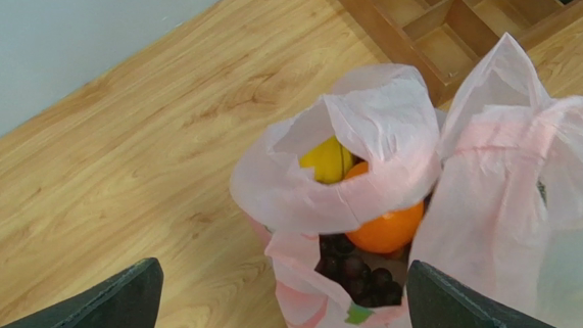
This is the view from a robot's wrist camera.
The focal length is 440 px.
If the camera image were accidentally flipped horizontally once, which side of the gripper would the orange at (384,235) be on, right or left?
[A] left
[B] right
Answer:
A
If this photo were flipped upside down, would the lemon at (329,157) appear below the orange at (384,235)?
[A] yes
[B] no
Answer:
A
